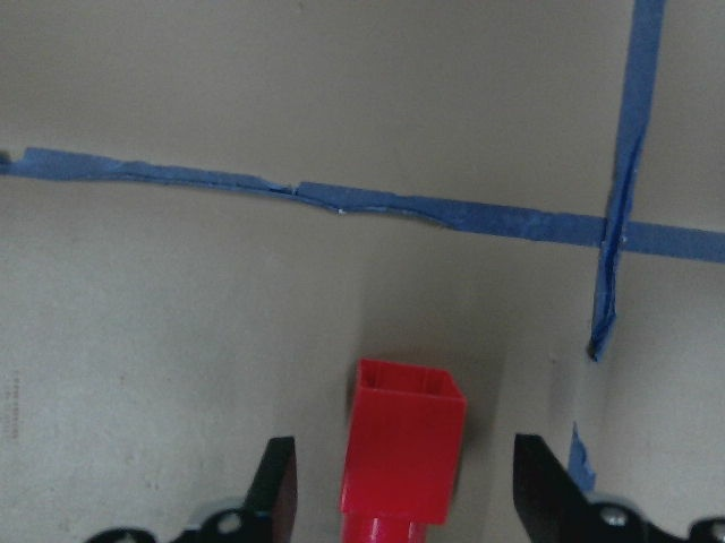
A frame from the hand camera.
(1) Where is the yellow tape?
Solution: The tape on the surface is blue, not yellow.
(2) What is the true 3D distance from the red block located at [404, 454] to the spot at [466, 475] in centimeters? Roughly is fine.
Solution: 5
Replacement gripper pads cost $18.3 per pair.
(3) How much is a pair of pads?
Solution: $18.3
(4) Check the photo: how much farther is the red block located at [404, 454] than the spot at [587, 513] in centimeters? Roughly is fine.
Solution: 4
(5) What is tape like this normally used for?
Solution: Masking or marking surfaces
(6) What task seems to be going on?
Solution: A gripper seems to be lining up to grasp a red object.
